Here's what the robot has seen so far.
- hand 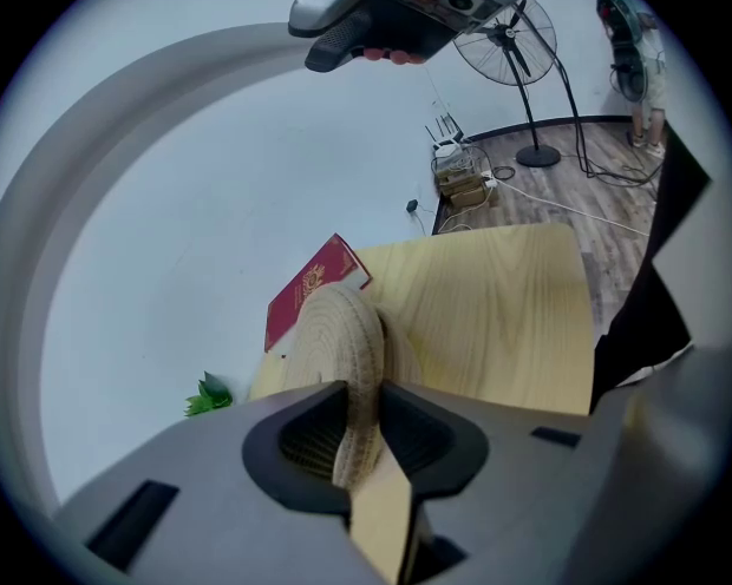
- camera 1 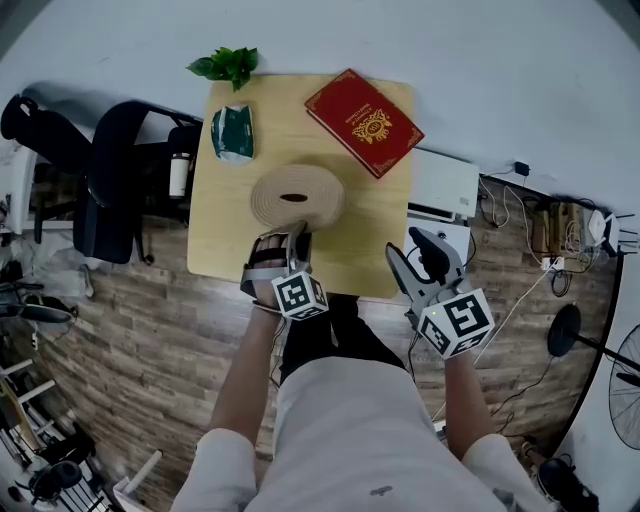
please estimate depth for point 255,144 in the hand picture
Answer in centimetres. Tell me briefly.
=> I'd say 41.0 cm.
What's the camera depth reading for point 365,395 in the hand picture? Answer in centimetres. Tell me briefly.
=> 10.5 cm.
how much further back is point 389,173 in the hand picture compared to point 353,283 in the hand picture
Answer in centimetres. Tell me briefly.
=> Around 55.3 cm deeper.
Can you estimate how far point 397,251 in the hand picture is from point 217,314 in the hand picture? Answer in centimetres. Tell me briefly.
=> ~46.9 cm
